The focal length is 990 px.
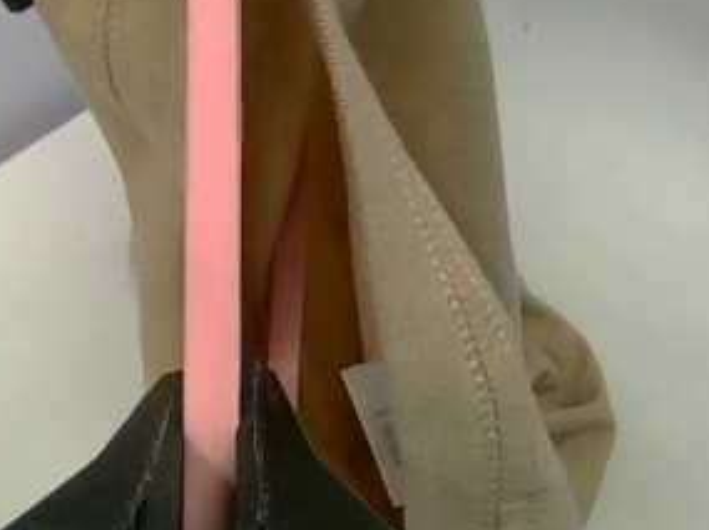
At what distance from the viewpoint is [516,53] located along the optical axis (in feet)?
1.906

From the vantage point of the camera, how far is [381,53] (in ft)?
0.612

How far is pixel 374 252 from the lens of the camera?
156mm

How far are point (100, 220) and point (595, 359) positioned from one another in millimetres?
284

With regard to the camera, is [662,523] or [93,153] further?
[93,153]

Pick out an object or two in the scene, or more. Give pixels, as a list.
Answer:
- pink hanger (205,38)

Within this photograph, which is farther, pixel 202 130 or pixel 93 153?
pixel 93 153

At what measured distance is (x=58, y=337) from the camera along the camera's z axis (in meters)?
0.480

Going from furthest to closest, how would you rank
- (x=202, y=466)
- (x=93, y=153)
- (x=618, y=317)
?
(x=93, y=153) > (x=618, y=317) > (x=202, y=466)

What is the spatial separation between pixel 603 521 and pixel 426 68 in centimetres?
23.1

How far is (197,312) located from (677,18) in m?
0.509

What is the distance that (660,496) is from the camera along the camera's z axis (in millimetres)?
367

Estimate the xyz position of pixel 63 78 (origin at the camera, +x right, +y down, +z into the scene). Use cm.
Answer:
(-19.3, -12.4, 63.6)

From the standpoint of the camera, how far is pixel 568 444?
1.200 ft

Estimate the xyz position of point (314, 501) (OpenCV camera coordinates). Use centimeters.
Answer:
(-0.4, 2.3, 9.5)

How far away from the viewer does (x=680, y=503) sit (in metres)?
0.364

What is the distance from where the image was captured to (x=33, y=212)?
1.822ft

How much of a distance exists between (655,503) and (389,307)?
9.70 inches
